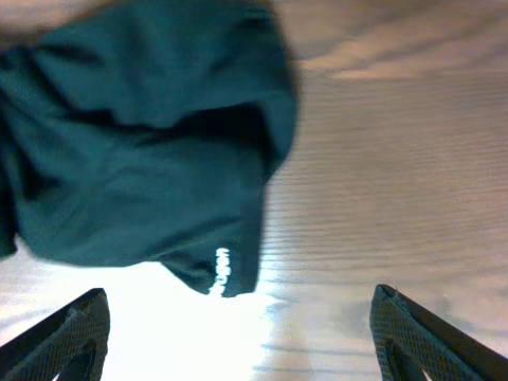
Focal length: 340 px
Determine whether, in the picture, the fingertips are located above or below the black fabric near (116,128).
Below
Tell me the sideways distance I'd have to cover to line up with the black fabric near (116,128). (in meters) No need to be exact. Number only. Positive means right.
-0.09
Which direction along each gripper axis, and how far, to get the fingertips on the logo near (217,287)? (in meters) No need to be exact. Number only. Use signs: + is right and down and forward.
[-0.02, 0.12, 0.15]
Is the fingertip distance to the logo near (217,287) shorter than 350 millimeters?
Yes
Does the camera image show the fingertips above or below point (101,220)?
Below
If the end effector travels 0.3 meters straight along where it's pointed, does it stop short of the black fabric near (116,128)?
No
